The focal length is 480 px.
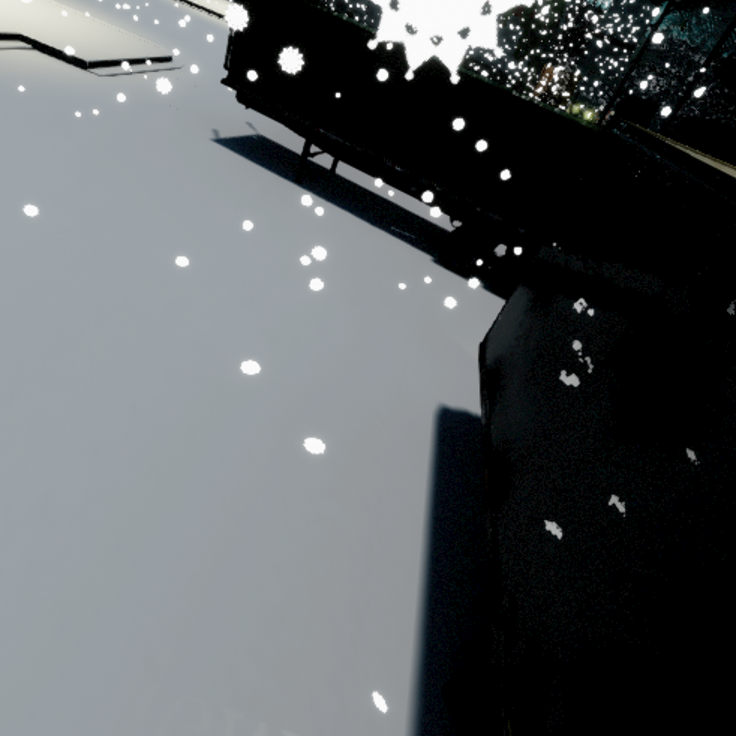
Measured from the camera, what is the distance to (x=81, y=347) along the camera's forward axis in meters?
5.40

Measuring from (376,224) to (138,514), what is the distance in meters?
8.80

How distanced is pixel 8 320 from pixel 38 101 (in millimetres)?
7805

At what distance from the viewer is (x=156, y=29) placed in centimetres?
1994

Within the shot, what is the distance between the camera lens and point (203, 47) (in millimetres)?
20318

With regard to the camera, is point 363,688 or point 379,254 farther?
point 379,254

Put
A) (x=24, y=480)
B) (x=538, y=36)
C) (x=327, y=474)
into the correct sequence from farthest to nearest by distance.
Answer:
1. (x=538, y=36)
2. (x=327, y=474)
3. (x=24, y=480)

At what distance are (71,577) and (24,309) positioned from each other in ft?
11.1

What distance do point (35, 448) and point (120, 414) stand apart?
30.7 inches

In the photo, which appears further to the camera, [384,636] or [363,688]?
[384,636]

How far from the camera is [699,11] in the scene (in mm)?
18647

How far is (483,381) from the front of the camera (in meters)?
5.31

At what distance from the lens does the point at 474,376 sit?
25.4ft

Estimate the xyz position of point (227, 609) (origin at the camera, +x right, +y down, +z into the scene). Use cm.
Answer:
(-112, 190, 397)

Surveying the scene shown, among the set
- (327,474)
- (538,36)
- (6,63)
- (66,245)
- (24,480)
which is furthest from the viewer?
(538,36)

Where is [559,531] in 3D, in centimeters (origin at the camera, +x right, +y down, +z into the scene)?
(114, 96, 296)

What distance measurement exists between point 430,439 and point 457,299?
14.0ft

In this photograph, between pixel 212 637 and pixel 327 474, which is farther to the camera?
pixel 327 474

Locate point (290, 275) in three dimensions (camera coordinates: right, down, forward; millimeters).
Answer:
(-1343, -1628, 8155)

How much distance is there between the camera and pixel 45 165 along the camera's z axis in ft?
26.6

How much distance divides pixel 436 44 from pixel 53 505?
60.5 meters

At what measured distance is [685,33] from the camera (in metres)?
19.1

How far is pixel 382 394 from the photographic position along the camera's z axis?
21.7 feet
